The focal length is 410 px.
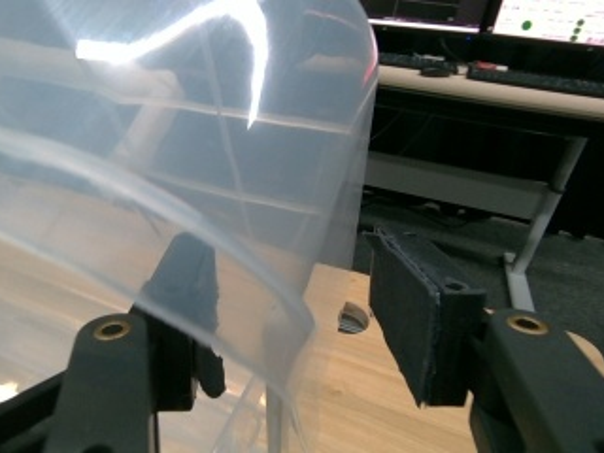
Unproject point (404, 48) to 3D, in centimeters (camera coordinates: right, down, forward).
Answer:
(37.7, -66.3, 156.4)

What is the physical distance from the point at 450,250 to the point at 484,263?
141mm

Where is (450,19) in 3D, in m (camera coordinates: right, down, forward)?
(0.513, -0.723, 1.485)

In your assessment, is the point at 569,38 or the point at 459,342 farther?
the point at 569,38

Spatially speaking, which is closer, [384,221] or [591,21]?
[591,21]

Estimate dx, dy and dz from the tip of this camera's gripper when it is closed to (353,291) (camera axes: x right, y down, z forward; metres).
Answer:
(0.060, 0.065, 0.362)

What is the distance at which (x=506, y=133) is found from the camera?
1.85m

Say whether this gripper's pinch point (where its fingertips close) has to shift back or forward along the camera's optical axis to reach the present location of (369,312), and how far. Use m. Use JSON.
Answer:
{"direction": "forward", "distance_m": 0.335}

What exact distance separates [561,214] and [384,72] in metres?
1.35

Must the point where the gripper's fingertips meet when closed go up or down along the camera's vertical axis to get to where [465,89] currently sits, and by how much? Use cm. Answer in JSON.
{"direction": "up", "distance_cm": 37.1}

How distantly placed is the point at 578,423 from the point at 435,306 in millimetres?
27

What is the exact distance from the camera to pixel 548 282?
5.737 ft

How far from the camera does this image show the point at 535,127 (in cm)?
102.4

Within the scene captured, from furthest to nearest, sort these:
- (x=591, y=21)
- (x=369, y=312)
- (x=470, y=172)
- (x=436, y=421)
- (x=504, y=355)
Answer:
(x=470, y=172) > (x=591, y=21) > (x=369, y=312) > (x=436, y=421) > (x=504, y=355)

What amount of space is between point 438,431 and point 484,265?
1.59 metres

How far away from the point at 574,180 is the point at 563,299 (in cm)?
62.7

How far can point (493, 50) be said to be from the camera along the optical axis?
4.942 feet

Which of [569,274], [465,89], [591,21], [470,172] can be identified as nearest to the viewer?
[465,89]

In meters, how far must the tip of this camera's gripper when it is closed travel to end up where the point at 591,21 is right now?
1.65

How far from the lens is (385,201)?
85.88 inches

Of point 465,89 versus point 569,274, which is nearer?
point 465,89

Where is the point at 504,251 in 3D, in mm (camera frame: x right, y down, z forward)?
(886, 112, 1896)

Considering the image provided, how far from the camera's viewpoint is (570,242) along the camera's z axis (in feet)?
6.74

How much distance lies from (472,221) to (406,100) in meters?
1.25

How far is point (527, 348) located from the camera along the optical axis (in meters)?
0.07

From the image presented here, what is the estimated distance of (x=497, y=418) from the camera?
0.07 meters

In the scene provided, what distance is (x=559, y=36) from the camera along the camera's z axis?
138.6 cm
